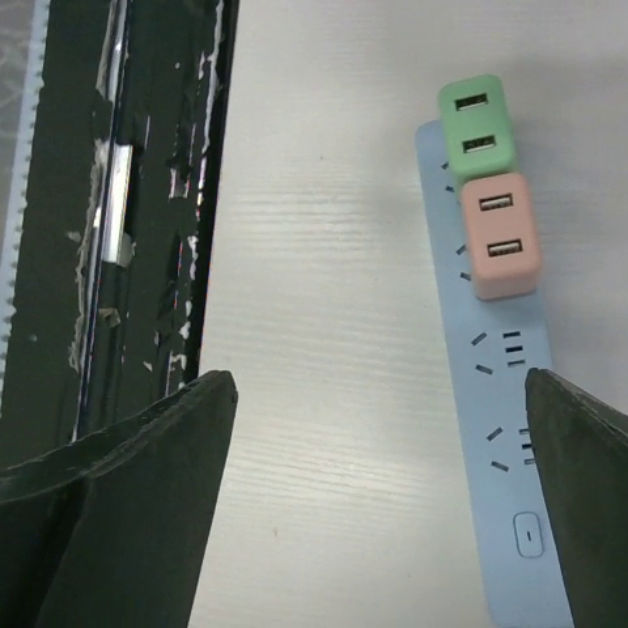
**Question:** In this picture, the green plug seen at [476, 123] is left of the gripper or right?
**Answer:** Right

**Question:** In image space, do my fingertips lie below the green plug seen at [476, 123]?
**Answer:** Yes

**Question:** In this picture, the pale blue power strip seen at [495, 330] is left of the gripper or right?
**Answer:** Right

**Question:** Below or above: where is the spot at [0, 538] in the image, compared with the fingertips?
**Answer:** Below

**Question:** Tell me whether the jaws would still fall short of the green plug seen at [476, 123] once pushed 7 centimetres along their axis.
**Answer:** Yes

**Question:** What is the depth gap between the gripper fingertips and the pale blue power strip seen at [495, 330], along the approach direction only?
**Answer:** 7.1 centimetres

